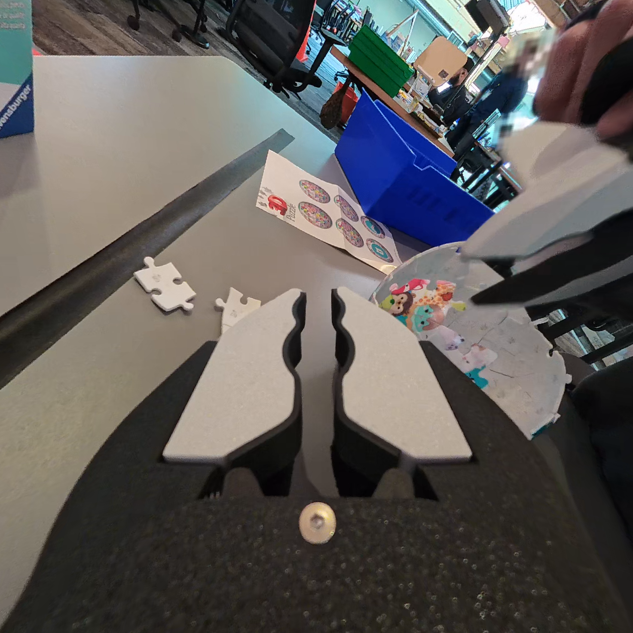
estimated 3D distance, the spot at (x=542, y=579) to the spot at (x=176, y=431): 7 cm.
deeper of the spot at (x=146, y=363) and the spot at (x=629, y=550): The spot at (x=629, y=550).
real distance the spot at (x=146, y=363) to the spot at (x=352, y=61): 166 cm.
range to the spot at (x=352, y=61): 132 cm.
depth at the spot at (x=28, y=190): 18 cm.
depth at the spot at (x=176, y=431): 7 cm.
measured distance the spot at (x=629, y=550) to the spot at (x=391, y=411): 43 cm.
